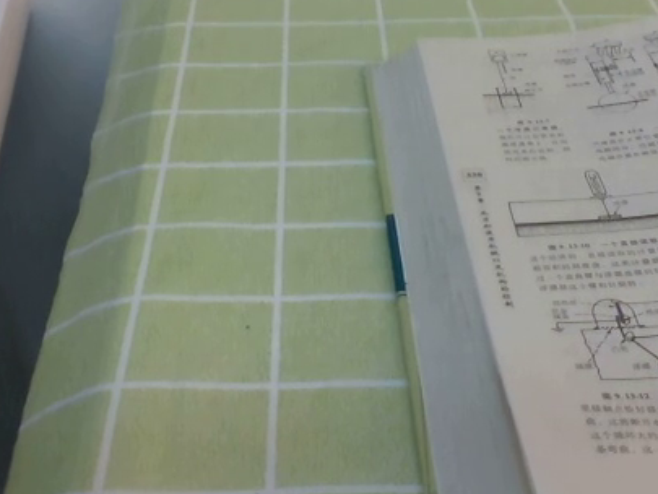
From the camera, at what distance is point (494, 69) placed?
16.93 inches

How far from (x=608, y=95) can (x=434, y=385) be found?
0.547 ft

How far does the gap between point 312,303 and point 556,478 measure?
0.114 m

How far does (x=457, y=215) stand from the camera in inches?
14.19

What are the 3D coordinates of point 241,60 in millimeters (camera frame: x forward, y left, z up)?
(472, 42, 89)

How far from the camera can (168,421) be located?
1.014 feet

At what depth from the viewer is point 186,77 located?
46.0 centimetres

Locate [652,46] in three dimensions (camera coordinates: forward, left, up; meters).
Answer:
(0.434, -0.144, 0.090)

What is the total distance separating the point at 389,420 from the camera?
30.9 centimetres

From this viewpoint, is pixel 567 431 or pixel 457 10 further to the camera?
pixel 457 10

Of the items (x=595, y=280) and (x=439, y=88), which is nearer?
(x=595, y=280)

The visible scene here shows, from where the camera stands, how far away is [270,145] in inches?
16.53

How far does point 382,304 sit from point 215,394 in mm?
68

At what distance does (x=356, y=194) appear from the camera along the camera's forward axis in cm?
39.4

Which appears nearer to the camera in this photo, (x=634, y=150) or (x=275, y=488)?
(x=275, y=488)

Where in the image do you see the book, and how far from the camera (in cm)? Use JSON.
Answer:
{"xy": [642, 275], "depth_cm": 32.9}

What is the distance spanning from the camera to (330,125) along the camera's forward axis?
16.94 inches

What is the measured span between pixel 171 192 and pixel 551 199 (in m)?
0.149
